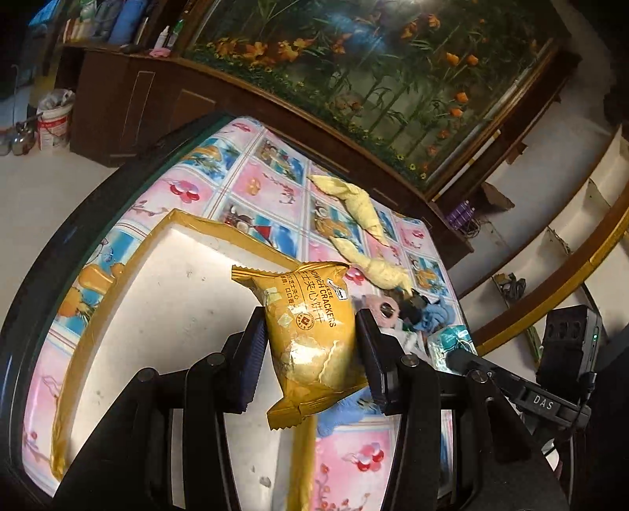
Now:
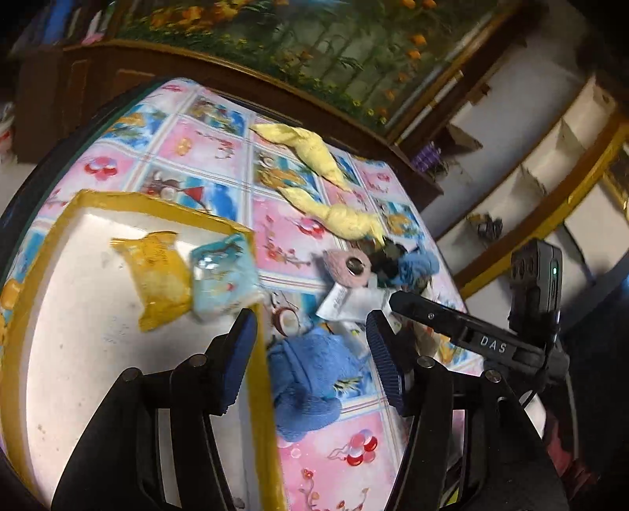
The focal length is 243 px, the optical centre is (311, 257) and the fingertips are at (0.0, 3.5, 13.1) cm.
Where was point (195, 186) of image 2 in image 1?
[264, 224]
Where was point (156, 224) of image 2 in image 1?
[234, 250]
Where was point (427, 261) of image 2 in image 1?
[445, 313]
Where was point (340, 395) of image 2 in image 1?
[360, 410]
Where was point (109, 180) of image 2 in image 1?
[193, 204]
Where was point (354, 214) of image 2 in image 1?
[390, 267]
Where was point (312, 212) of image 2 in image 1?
[355, 261]
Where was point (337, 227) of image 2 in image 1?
[375, 276]
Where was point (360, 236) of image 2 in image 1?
[393, 287]
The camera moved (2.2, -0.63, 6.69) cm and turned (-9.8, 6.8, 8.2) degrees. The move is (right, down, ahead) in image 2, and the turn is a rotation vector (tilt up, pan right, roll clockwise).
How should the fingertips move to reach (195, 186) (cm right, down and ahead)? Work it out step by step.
Match in image 1: (264, 224)
Lens distortion: too large to triangulate
Depth: about 27.2 cm
Right of the camera: about -14.6 cm
Down from the camera: about -9.0 cm
From the fingertips = (right, down, depth) - fingertips = (-14.6, -9.0, 27.2) - (0.0, 3.5, 13.1) = (-14.6, -12.5, 14.1) cm
Would closing now pinch that exact spot? no
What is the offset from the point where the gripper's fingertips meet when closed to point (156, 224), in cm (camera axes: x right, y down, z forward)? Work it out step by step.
Match in image 1: (234, 250)
Lens distortion: too large to triangulate
Depth: about 18.8 cm
Right of the camera: about -14.2 cm
Down from the camera: about -3.0 cm
From the fingertips = (right, down, depth) - fingertips = (-14.2, -3.0, 18.8) - (0.0, 3.5, 13.1) = (-14.2, -6.5, 5.7) cm
Would closing now pinch that exact spot? no
